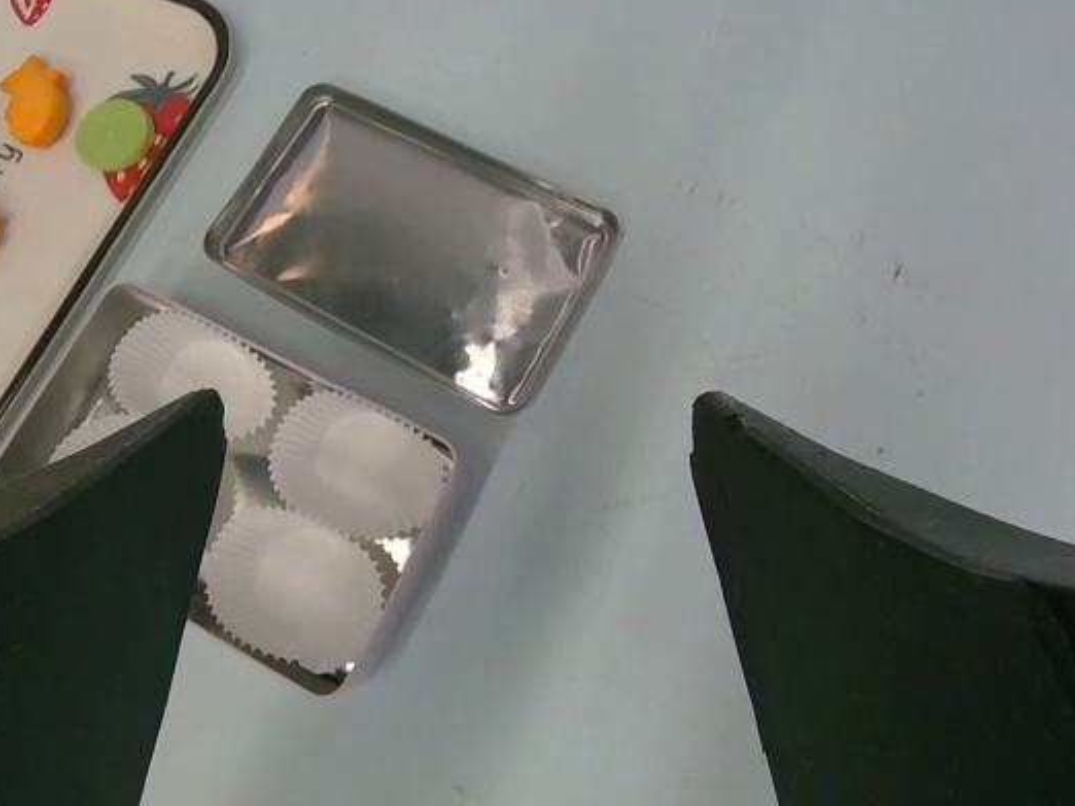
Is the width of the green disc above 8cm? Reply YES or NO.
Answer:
NO.
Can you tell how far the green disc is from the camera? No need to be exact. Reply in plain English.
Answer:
Somewhere near 45cm.
